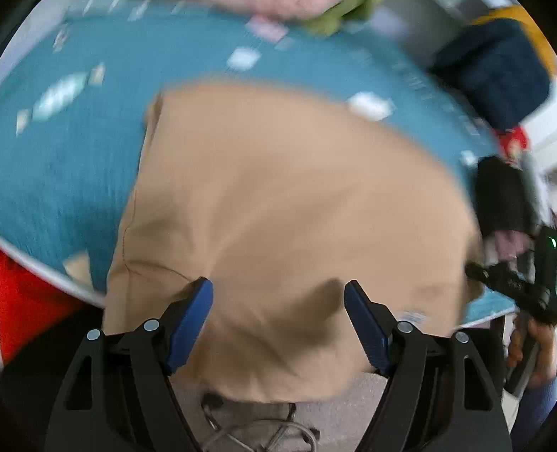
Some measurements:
> How far does the camera sit from the spot at 259,222 (centimetres)? Roughly is fine. Spell it out.
Thirteen centimetres
> Depth-wise, the spot at 405,78 or the large tan garment at 285,210: which comes first?
The large tan garment at 285,210
> What depth does the camera see the spot at 320,242 at (centimetres)? Roughly is fine. Spell it out.
Fourteen centimetres
> Estimate the camera's range to the spot at 229,281. [centimetres] Roughly is fine. Spell it out.
Twelve centimetres
